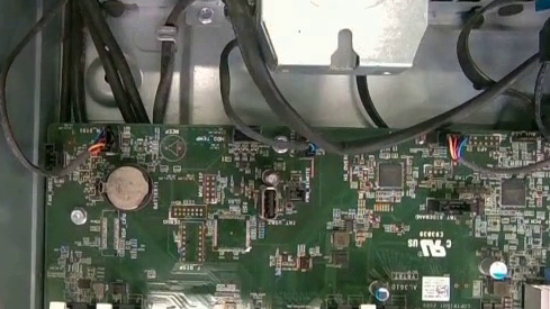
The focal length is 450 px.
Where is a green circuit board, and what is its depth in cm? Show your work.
Position in the image: (244, 229)
Edge pixels: (45, 264), (530, 284)
Size in the image = √((530 − 45)² + (284 − 264)²) = 485 px
Physical size ≈ 22.7 cm
Depth = focal length × physical size ÷ size in the image = 450 × 22.7 ÷ 485 = 21.1 cm
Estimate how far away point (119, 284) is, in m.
0.208
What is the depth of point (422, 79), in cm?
22.2
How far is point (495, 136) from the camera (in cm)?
20.8
